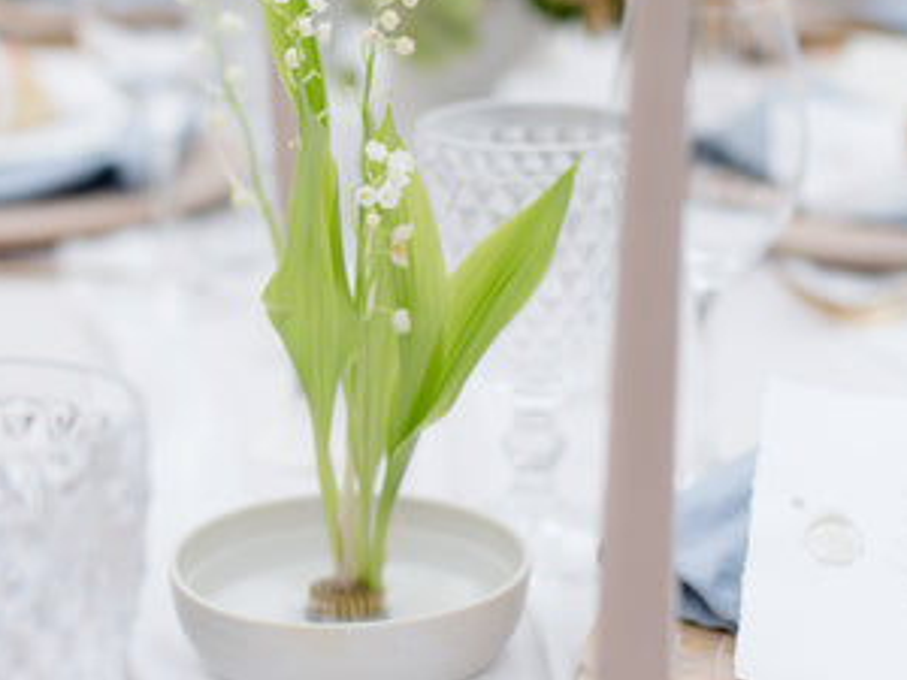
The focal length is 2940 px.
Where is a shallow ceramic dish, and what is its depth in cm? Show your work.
Pixel: (349, 657)
Edges: (176, 605), (521, 602)
Apparent size = sqrt((521 - 176)**2 + (605 - 602)**2) = 345 px
True size ~ 9.8 cm
Depth = focal length * true size / apparent size = 2940 * 9.8 / 345 = 83.5 cm
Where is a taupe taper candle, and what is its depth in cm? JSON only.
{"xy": [651, 213], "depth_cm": 63.1}
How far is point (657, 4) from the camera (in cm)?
62.0
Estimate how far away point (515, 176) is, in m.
0.891
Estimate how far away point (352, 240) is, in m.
0.802
